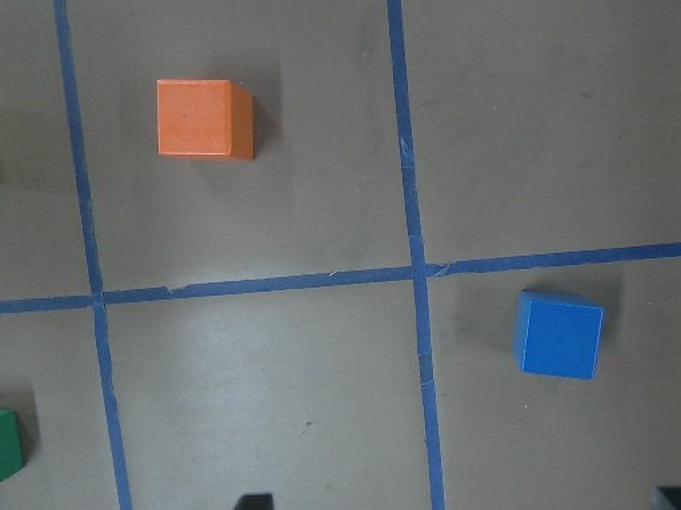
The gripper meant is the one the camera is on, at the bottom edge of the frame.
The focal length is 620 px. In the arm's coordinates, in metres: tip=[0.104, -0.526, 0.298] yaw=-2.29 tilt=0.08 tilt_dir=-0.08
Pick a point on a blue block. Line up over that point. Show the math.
Blue block: at (557, 337)
Spot straight below the gripper: (451, 340)
Error right in the image ≈ 0.068 m
Error up in the image ≈ 0.009 m
Image right, in the arm's axes = (cos(yaw), sin(yaw)) = (cos(-2.29), sin(-2.29)) = (-0.659, -0.752)
Image up, in the arm's axes = (-sin(yaw), cos(yaw)) = (0.752, -0.659)
Move = error right × image right + error up × image up = 0.068 × (-0.659, -0.752) + 0.009 × (0.752, -0.659) = (-0.038, -0.057) m
Target = tip + move = (0.104, -0.526) + (-0.038, -0.057) = (0.066, -0.583) m
Distance to move = √((-0.038)² + (-0.057)²) = 0.069 m
Lined up already (within 0.02 m)? 0.069 ≥ 0.02, so no
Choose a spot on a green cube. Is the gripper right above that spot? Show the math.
Green cube: at (3, 450)
Spot straight below the gripper: (451, 340)
Error right in the image ≈ -0.341 m
Error up in the image ≈ -0.077 m
Image right, in the arm's axes = (cos(yaw), sin(yaw)) = (cos(-2.29), sin(-2.29)) = (-0.659, -0.752)
Image up, in the arm's axes = (-sin(yaw), cos(yaw)) = (0.752, -0.659)
Move = error right × image right + error up × image up = -0.341 × (-0.659, -0.752) + (-0.077) × (0.752, -0.659) = (0.167, 0.307) m
Target = tip + move = (0.104, -0.526) + (0.167, 0.307) = (0.271, -0.219) m
Distance to move = √(0.167² + 0.307²) = 0.349 m
Lined up (within 0.02 m)? 0.349 ≥ 0.02, so no
